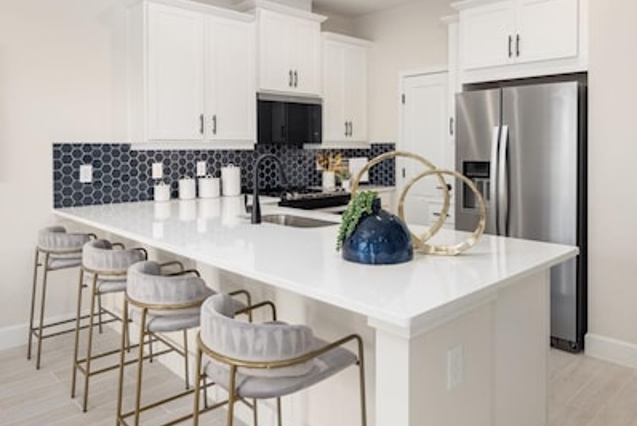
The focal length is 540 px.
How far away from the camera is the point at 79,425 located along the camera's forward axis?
2.60 m

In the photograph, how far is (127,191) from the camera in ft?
13.5

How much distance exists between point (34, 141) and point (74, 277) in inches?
38.1

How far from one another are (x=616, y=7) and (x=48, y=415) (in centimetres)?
380

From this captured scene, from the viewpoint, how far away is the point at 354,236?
1.86m

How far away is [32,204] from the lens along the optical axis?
12.3 feet

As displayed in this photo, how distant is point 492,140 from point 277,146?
2179mm

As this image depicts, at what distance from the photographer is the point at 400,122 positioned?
523cm

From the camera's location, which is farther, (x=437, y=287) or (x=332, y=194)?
(x=332, y=194)

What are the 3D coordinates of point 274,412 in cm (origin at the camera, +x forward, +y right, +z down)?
(234, -19, 87)

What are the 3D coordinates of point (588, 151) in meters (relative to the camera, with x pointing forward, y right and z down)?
(3.25, 1.68, -0.38)

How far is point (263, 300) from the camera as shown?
2379mm

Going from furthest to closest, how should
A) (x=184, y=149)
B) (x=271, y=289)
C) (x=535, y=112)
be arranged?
(x=184, y=149) > (x=535, y=112) > (x=271, y=289)

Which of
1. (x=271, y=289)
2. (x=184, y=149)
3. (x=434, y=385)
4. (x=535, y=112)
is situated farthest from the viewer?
(x=184, y=149)

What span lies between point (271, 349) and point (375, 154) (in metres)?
4.21

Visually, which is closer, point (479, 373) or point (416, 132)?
point (479, 373)

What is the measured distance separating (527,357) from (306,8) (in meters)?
3.91

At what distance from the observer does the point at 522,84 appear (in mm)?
3968

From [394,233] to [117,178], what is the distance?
9.29 feet

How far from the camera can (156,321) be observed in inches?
86.4

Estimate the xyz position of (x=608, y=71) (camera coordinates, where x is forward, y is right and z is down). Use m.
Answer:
(3.13, 1.73, -0.84)

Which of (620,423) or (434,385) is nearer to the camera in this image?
(434,385)

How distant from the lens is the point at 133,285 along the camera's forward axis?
212 cm
